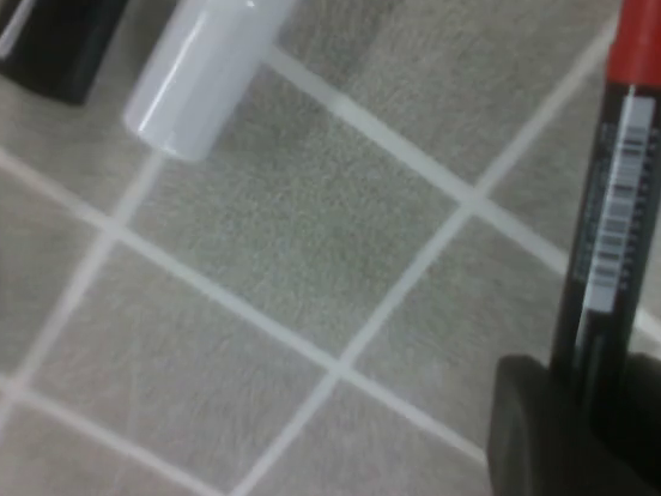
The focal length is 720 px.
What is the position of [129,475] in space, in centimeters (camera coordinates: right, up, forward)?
(-4.0, -4.5, 14.2)

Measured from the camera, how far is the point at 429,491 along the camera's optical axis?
14.7 centimetres

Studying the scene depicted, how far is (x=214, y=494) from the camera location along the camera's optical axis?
146 mm

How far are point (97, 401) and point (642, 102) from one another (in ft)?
0.346

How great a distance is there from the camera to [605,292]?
102 mm

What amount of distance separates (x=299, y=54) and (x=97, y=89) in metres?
0.034

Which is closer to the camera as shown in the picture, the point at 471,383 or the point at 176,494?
the point at 471,383

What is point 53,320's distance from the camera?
0.130 meters

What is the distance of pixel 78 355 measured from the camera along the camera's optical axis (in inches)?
5.21

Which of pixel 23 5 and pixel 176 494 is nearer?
pixel 23 5

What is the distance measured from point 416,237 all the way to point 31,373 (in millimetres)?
75

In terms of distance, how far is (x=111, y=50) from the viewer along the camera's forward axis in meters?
0.118

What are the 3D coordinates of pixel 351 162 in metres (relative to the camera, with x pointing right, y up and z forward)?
(0.004, 0.014, 0.122)

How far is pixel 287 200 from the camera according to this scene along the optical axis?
125 millimetres

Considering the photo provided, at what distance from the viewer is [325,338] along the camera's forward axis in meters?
0.134

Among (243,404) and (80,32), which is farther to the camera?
(243,404)

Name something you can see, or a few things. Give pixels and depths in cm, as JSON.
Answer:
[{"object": "pen", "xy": [612, 197], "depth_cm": 10.1}]

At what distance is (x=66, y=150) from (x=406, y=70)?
5.7 centimetres
